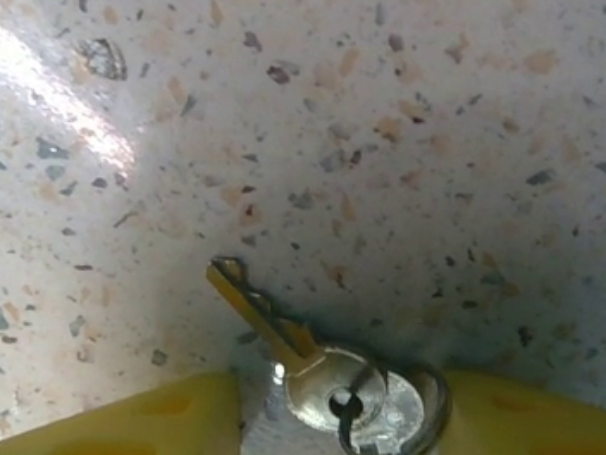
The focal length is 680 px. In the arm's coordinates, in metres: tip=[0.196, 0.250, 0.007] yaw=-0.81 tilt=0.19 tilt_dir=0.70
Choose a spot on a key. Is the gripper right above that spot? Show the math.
Key: pixel (324, 383)
Where the gripper would land: (337, 400)
Offset right in the picture ≈ -0.002 m
Offset up in the picture ≈ 0.005 m
Picture right, in the arm's axes = (cos(yaw), sin(yaw)) = (cos(-0.81), sin(-0.81)) = (0.689, -0.724)
Picture up, in the arm's axes = (-sin(yaw), cos(yaw)) = (0.724, 0.689)
Move = offset right × picture right + offset up × picture up = -0.002 × (0.689, -0.724) + 0.005 × (0.724, 0.689) = (0.002, 0.005) m
Goal = tip + move = (0.196, 0.250) + (0.002, 0.005) = (0.198, 0.255) m
Length of the move = √(0.002² + 0.005²) = 0.005 m
Lined up (within 0.02 m)? 0.005 < 0.02, so yes
